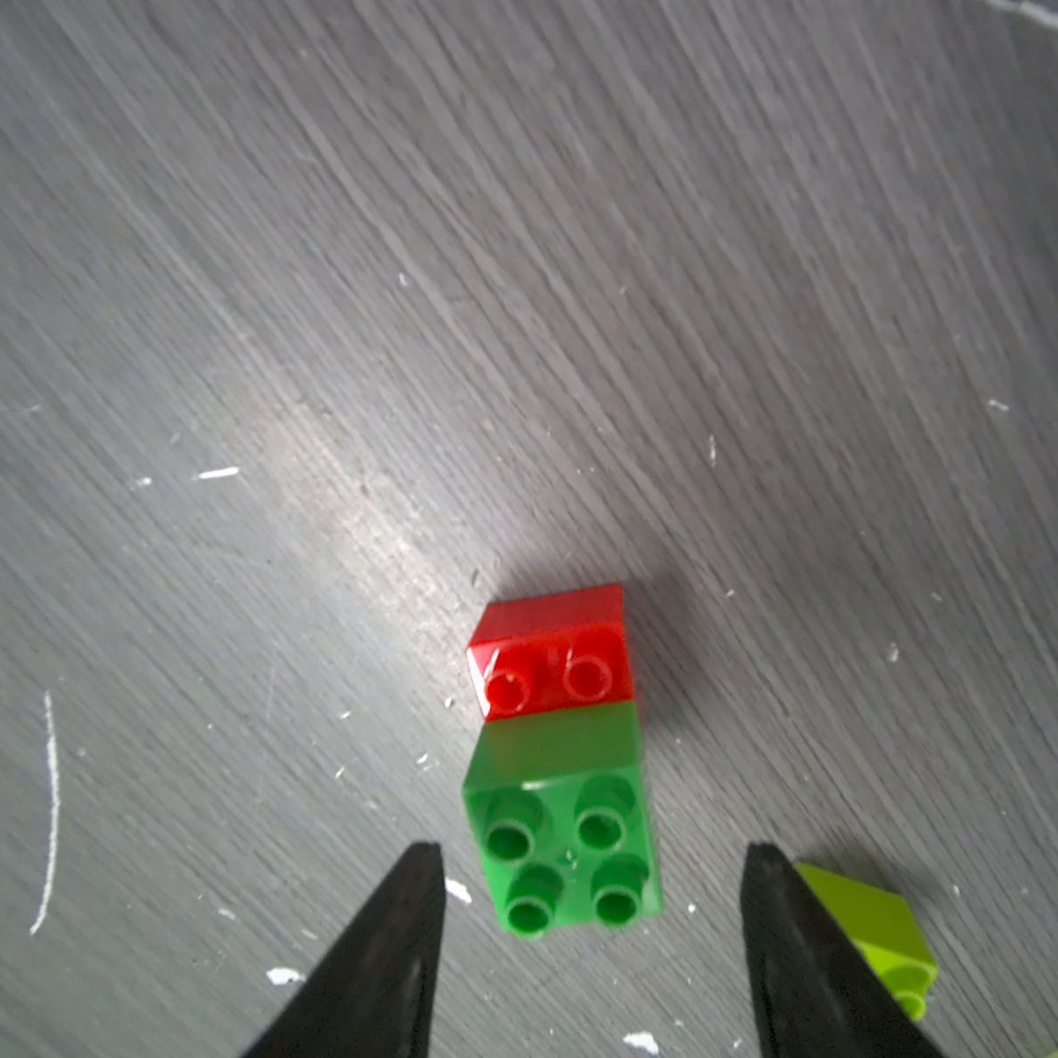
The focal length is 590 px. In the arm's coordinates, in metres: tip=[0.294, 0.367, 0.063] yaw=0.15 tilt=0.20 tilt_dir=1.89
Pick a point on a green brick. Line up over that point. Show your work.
Green brick: at (565, 844)
Spot straight below the gripper: (615, 834)
Error right in the picture ≈ -0.009 m
Error up in the picture ≈ -0.003 m
Picture right, in the arm's axes = (cos(yaw), sin(yaw)) = (cos(0.15), sin(0.15)) = (0.989, 0.149)
Picture up, in the arm's axes = (-sin(yaw), cos(yaw)) = (-0.149, 0.989)
Move = error right × picture right + error up × picture up = -0.009 × (0.989, 0.149) + (-0.003) × (-0.149, 0.989) = (-0.008, -0.004) m
Target = tip + move = (0.294, 0.367) + (-0.008, -0.004) = (0.286, 0.363) m
Length of the move = √((-0.008)² + (-0.004)²) = 0.009 m
Lined up before moving (within 0.02 m)? 0.009 < 0.02, so yes
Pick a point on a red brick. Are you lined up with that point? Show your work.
Red brick: at (552, 654)
Spot straight below the gripper: (615, 834)
Error right in the picture ≈ -0.013 m
Error up in the picture ≈ 0.023 m
Picture right, in the arm's axes = (cos(yaw), sin(yaw)) = (cos(0.15), sin(0.15)) = (0.989, 0.149)
Picture up, in the arm's axes = (-sin(yaw), cos(yaw)) = (-0.149, 0.989)
Move = error right × picture right + error up × picture up = -0.013 × (0.989, 0.149) + 0.023 × (-0.149, 0.989) = (-0.016, 0.021) m
Target = tip + move = (0.294, 0.367) + (-0.016, 0.021) = (0.278, 0.388) m
Length of the move = √((-0.016)² + 0.021²) = 0.026 m
Lined up (within 0.02 m)? 0.026 ≥ 0.02, so no
